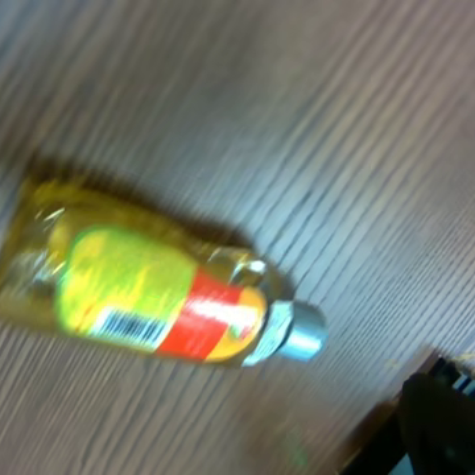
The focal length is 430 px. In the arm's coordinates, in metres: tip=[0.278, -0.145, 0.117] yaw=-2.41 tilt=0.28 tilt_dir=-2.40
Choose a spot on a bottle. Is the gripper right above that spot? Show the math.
Bottle: at (110, 279)
Where the gripper would land: (136, 228)
Error right in the picture ≈ -0.013 m
Error up in the picture ≈ -0.015 m
Picture right, in the arm's axes = (cos(yaw), sin(yaw)) = (cos(-2.41), sin(-2.41)) = (-0.744, -0.668)
Picture up, in the arm's axes = (-sin(yaw), cos(yaw)) = (0.668, -0.744)
Move = error right × picture right + error up × picture up = -0.013 × (-0.744, -0.668) + (-0.015) × (0.668, -0.744) = (0.000, 0.020) m
Goal = tip + move = (0.278, -0.145) + (0.000, 0.020) = (0.278, -0.125) m
Length of the move = √(0.000² + 0.020²) = 0.02000 m
Lined up (within 0.02 m)? 0.02000 ≥ 0.02, so no
